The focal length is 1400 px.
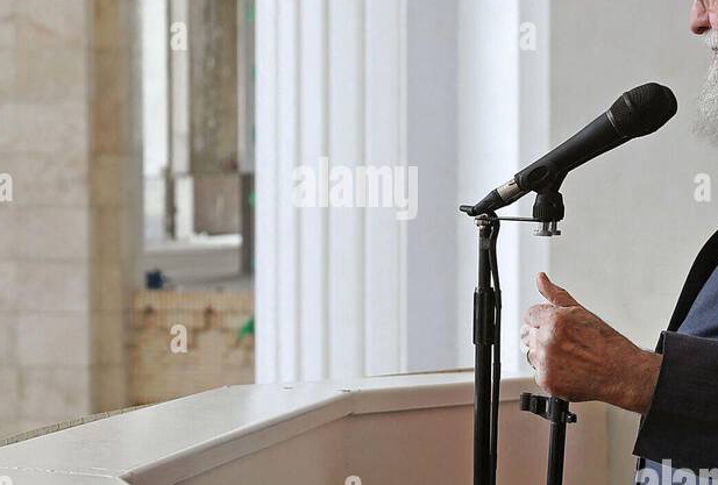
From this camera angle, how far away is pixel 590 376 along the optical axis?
142cm

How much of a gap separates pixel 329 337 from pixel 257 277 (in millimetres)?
249

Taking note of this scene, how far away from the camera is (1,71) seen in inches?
238

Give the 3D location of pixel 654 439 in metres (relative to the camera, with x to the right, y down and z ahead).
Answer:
(0.30, 0.20, 1.41)

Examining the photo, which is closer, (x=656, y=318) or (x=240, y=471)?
(x=240, y=471)

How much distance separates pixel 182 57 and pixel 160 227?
2.75 ft

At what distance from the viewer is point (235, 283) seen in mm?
6615

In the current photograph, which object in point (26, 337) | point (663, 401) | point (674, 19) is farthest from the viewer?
point (26, 337)

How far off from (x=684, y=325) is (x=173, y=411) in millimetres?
613

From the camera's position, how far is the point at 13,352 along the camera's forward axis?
6081 mm

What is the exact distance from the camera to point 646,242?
8.66ft

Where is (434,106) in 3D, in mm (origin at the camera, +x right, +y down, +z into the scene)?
(157, -283, 2903)

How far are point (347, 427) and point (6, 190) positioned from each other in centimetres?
442

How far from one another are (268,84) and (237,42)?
3.98 meters

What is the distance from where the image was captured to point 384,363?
288cm

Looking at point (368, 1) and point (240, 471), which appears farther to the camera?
point (368, 1)

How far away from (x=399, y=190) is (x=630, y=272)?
0.53m

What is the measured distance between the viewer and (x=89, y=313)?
6051 millimetres

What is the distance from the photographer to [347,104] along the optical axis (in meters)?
2.88

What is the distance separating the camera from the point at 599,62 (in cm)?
264

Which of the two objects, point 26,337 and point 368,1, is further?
point 26,337

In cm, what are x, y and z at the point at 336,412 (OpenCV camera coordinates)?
(-3, 23, 187)

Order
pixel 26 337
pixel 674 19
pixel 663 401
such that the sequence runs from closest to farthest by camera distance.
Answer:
pixel 663 401
pixel 674 19
pixel 26 337
